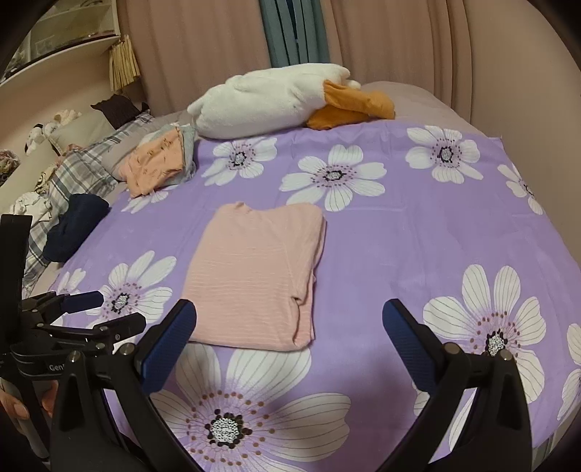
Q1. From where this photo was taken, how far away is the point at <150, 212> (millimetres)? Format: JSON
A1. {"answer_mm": 540}

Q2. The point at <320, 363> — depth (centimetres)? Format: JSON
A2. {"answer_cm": 21.5}

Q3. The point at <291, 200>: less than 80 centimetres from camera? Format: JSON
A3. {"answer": true}

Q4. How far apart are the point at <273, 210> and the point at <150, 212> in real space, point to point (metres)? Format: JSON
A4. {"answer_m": 0.400}

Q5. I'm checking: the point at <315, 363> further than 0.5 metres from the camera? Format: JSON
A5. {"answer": false}

